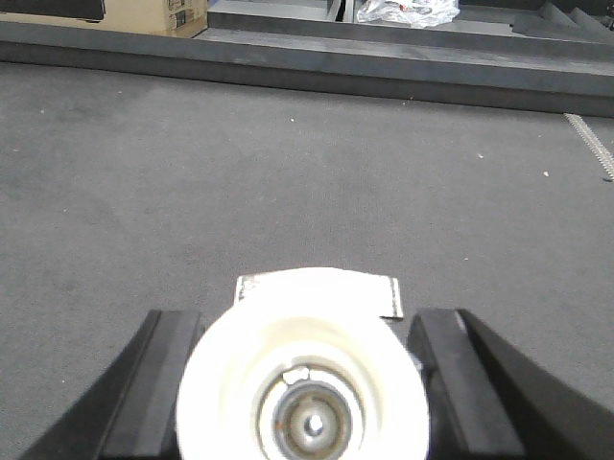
### Please tell me whether the spot at 31,306 or the valve at 301,382 is farther from the camera.
a: the spot at 31,306
b: the valve at 301,382
a

### Determine whether the spot at 507,392 is positioned at a distance of less than 4 centimeters from the camera.
a: No
b: Yes
a

### Check if the spot at 526,264 is closer to camera than the spot at 206,337.
a: Yes
b: No
b

### What is the true 3D distance from the valve at 301,382 to the spot at 526,264?
a: 53.5 centimeters
b: 15.8 centimeters
c: 29.1 centimeters
d: 8.6 centimeters
a

### Find the distance between the spot at 455,328 and the camera.
a: 10.2 centimeters
b: 6.7 centimeters
a

### What's the distance between the spot at 206,337 and the spot at 559,435?
a: 6.3 centimeters
b: 3.7 centimeters
a

